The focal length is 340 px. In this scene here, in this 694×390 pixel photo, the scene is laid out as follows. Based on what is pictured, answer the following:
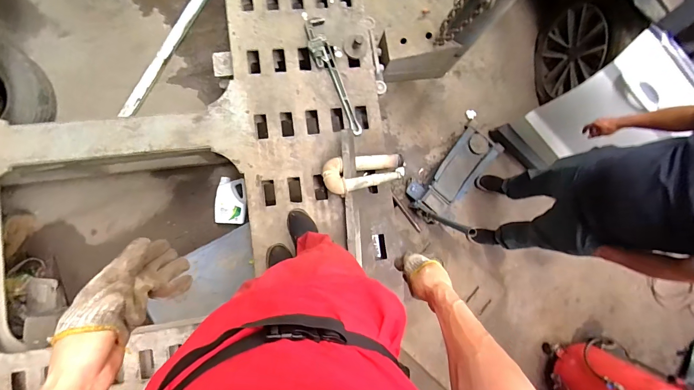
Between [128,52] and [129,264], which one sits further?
[128,52]

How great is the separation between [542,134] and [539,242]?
0.56 metres

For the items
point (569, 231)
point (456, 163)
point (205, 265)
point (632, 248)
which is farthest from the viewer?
point (456, 163)

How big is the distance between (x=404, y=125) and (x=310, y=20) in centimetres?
84.1

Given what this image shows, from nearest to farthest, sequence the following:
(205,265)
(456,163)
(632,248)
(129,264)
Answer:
(129,264)
(632,248)
(205,265)
(456,163)

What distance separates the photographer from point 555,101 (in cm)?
163.9

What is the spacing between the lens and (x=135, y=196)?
1.85m

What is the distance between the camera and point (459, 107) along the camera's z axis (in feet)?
6.89

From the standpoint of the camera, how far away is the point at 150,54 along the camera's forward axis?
190.1 cm

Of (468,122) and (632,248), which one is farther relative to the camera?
(468,122)

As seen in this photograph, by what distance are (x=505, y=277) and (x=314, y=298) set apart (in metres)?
2.00

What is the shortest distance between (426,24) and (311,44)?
1.716 feet

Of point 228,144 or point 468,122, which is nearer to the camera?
point 228,144

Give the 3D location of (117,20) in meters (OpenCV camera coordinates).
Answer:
(-1.221, -0.930, 1.817)

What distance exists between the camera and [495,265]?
6.957 feet

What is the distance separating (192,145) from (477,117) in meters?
1.69

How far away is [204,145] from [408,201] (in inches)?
46.16

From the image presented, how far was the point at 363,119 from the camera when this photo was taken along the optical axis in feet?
4.89

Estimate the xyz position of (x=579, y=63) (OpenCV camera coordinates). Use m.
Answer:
(1.250, -0.707, 1.838)

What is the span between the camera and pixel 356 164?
1.45 meters

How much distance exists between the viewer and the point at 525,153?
6.179 ft

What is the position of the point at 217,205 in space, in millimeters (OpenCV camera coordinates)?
(-699, 56, 1843)

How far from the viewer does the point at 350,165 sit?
1400 millimetres
